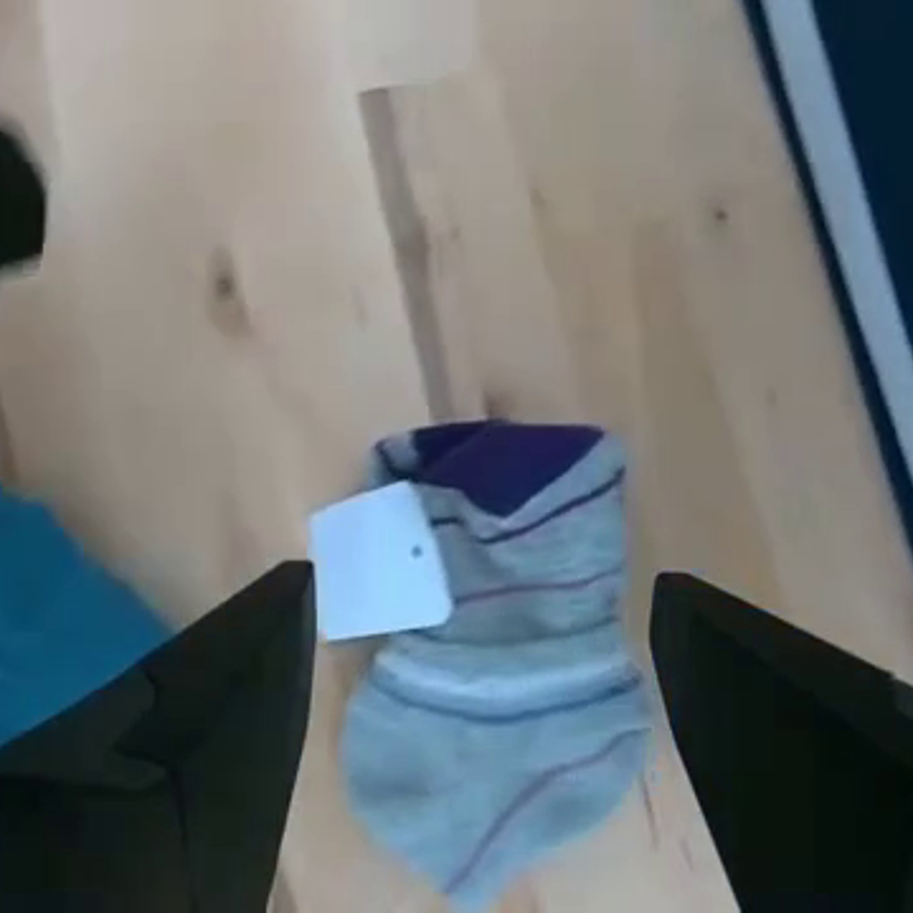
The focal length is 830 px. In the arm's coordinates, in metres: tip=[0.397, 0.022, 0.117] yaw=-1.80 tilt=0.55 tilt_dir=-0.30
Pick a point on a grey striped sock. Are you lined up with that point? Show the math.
Grey striped sock: pixel (498, 663)
Going straight down, the gripper lands at: (439, 610)
Gap right in the picture: about 0.014 m
Gap up in the picture: about -0.012 m
Picture right, in the arm's axes = (cos(yaw), sin(yaw)) = (cos(-1.80), sin(-1.80)) = (-0.227, -0.974)
Picture up, in the arm's axes = (-sin(yaw), cos(yaw)) = (0.974, -0.227)
Move = gap right * picture right + gap up * picture up = 0.014 * (-0.227, -0.974) + (-0.012) * (0.974, -0.227) = (-0.015, -0.011) m
Goal = tip + move = (0.397, 0.022) + (-0.015, -0.011) = (0.382, 0.011) m
Distance to move = sqrt((-0.015)^2 + (-0.011)^2) = 0.019 m
Lined up (within 0.02 m)? 0.019 < 0.02, so yes
